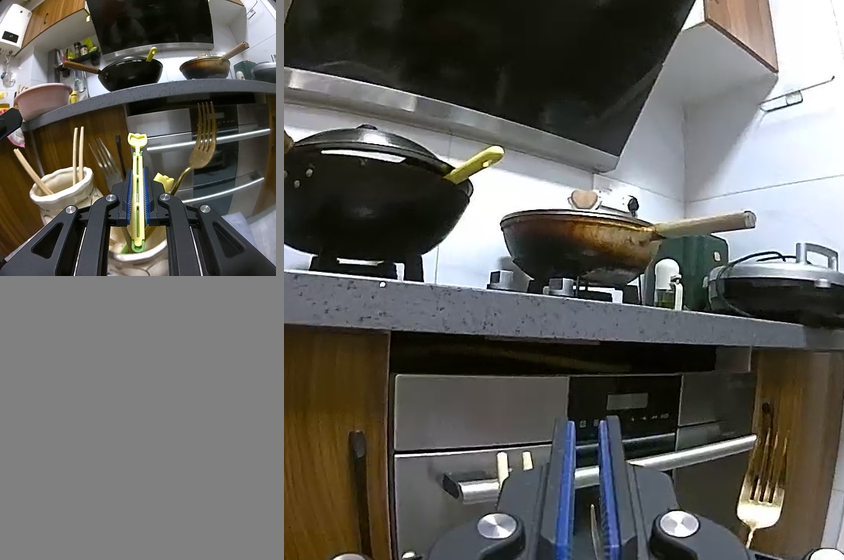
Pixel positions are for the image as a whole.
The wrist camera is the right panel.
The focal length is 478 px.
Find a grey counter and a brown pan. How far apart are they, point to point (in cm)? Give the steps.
Grey counter: pixel (433, 294), depth ≈ 40.9 cm
Brown pan: pixel (581, 248), depth ≈ 82.6 cm
Difference in the image plane ≈ 16.4 cm
Depth difference = 82.6 − 40.9 = 41.7 cm
Distance = √(difference in the image plane² + depth difference²) = √(16.4² + 41.7²) = 44.8 cm
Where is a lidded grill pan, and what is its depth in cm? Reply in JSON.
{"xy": [789, 287], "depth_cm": 83.7}
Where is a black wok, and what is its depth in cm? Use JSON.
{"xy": [360, 198], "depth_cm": 54.2}
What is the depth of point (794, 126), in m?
1.171
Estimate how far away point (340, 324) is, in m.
0.358
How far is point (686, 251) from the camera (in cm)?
123.1
